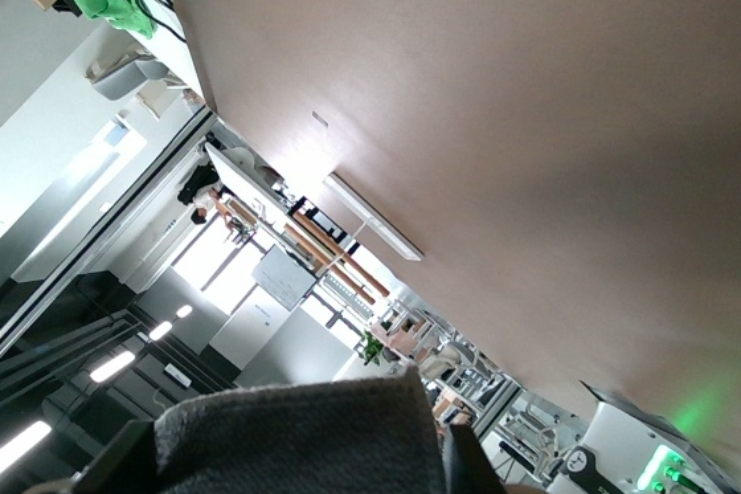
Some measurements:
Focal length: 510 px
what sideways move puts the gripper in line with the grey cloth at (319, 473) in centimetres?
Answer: 0.5 centimeters right
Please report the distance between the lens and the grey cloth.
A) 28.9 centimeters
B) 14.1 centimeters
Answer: B) 14.1 centimeters
